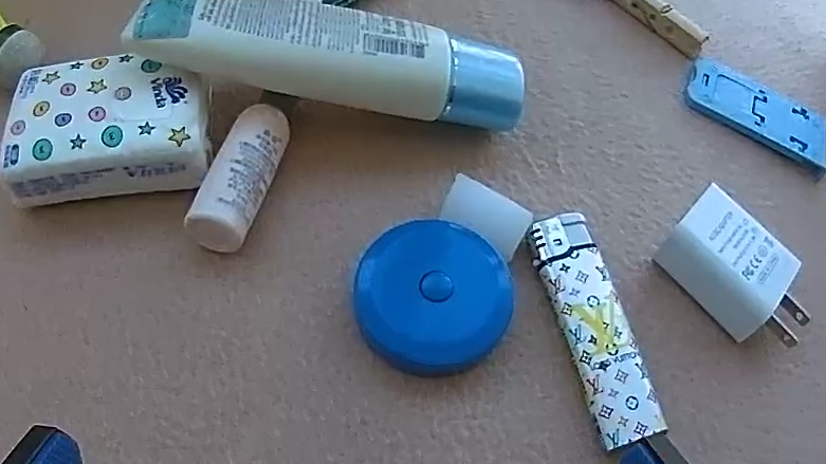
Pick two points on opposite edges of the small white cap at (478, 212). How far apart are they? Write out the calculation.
Actual size ≈ 3.0 cm
Opposite edges: (446, 193), (523, 238)
Size in pixels = sqrt((523 - 446)^2 + (238 - 193)^2) = 89 px
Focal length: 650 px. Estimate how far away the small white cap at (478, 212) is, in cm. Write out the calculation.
Depth = focal length * actual size / size in pixels = 650 * 3.0 / 89 = 21.9 cm
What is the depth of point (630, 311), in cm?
20.7
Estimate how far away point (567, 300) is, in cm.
19.8
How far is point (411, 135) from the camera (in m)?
0.243
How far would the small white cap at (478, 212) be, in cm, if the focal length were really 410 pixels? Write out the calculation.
Depth = focal length * actual size / size in pixels = 410 * 3.0 / 89 = 13.8 cm
